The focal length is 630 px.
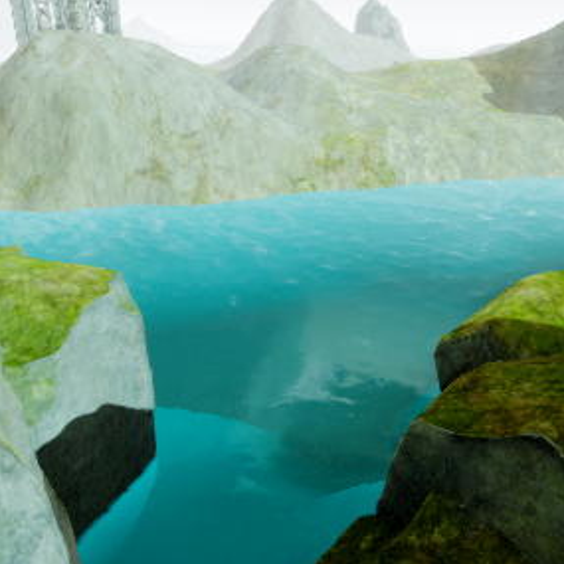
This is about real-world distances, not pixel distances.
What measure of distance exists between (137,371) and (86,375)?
1.68m

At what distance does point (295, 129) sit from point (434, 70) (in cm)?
2244

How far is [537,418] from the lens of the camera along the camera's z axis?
22.8 feet

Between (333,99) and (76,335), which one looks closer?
(76,335)

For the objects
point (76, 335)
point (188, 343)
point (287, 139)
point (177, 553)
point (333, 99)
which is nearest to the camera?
point (76, 335)

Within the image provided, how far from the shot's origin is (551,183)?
42.8m

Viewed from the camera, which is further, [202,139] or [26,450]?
[202,139]

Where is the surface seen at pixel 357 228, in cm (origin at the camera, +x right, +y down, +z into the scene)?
(470, -324, 3819)

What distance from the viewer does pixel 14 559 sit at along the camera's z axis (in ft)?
21.2

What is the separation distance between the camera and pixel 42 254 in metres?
33.7

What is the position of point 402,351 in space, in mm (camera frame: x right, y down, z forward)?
(6535, 3684, 33161)

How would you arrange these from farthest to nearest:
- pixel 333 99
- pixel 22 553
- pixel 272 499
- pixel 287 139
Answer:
pixel 333 99
pixel 287 139
pixel 272 499
pixel 22 553

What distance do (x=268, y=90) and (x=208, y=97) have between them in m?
8.26

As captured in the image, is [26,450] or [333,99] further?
[333,99]

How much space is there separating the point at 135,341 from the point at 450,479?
25.2 feet

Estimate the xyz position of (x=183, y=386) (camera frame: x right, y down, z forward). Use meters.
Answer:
(-4.45, 4.88, 29.92)

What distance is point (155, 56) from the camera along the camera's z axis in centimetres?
3859

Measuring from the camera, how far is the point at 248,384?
30.3 meters

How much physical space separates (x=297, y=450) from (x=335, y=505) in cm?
645

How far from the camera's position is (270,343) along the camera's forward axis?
32.3 meters

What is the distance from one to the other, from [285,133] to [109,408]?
99.6 feet

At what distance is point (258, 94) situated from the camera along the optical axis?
151 ft

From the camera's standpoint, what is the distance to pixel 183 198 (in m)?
36.1
